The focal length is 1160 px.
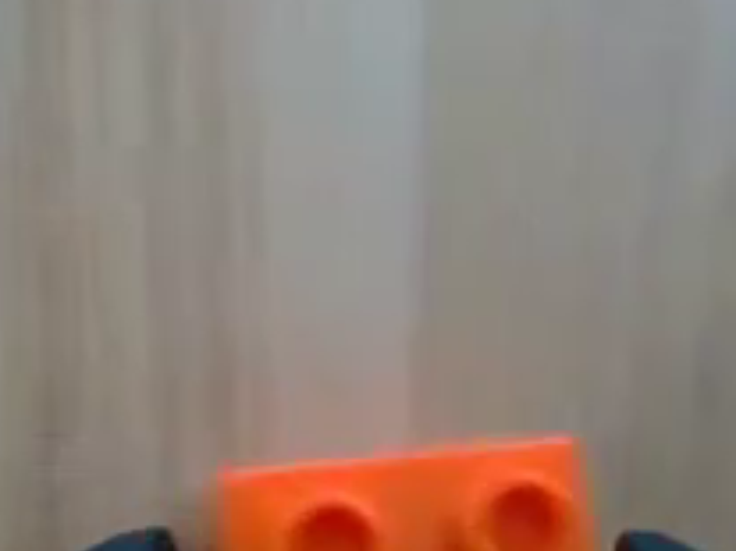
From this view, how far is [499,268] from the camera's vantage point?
131 mm

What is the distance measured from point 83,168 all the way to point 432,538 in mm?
54

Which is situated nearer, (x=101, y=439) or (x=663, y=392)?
(x=101, y=439)

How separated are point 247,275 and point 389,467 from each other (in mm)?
32

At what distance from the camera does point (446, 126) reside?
134 millimetres

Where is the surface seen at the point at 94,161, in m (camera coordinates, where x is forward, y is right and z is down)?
(0.121, -0.029, -0.012)

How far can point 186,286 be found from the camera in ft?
0.388

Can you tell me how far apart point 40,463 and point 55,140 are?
3.4 cm

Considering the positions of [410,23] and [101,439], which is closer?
[101,439]

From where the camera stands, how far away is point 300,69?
0.131 meters

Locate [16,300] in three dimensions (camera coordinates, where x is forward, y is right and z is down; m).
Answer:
(0.113, -0.035, 0.003)

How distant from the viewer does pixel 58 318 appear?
0.368 ft

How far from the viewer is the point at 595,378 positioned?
0.425 feet

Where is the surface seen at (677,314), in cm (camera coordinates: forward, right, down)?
(13.6, 3.5, 0.5)

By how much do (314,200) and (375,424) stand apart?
0.026 meters

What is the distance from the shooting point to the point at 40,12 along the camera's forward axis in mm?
123

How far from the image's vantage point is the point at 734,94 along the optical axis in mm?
148

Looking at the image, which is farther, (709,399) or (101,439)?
(709,399)

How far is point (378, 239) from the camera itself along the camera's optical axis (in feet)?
0.419

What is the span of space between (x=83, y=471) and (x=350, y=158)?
0.046 m

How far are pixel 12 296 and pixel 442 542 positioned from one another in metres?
0.050
